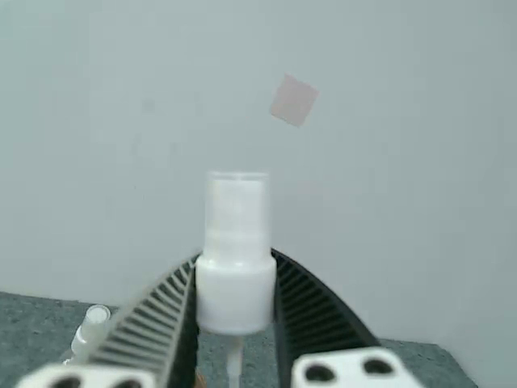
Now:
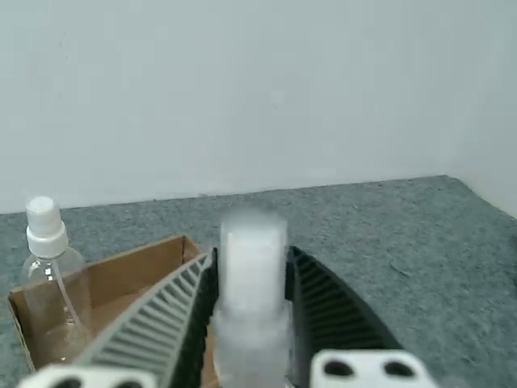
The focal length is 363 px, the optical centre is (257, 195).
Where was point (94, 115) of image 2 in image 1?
[138, 232]
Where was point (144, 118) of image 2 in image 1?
[177, 241]
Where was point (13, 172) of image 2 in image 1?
[54, 265]
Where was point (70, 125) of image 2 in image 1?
[116, 236]
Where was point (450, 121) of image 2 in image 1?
[442, 295]
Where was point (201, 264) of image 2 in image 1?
on the gripper
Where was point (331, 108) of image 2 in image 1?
[336, 263]
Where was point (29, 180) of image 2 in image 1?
[64, 274]
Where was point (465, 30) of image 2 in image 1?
[458, 222]
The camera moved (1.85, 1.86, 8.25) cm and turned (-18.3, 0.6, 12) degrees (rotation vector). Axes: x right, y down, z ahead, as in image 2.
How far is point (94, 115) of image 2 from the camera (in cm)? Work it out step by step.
In image 1: (138, 232)
Lens distortion: small
Corrected for the turn = (138, 232) rotated by (18.3, -0.6, -12) degrees = (131, 141)
Disparity in x = 131 - 94 = 37 px
Pixels from centre = 131 - 257 = -126 px
Depth = (focal length * move right - pixels from centre * move ahead) / disparity = (363 * 1.85 - (-126) * 8.25) / 37 = (671.55 - (-1039.5)) / 37 = 1711.05 / 37 = 46.2 cm
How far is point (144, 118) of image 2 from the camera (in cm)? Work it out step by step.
In image 1: (177, 241)
Lens distortion: small
Corrected for the turn = (177, 241) rotated by (18.3, -0.6, -12) degrees = (172, 141)
Disparity in x = 172 - 144 = 28 px
Pixels from centre = 172 - 257 = -85 px
Depth = (focal length * move right - pixels from centre * move ahead) / disparity = (363 * 1.85 - (-85) * 8.25) / 28 = (671.55 - (-701.25)) / 28 = 1372.8 / 28 = 49.0 cm
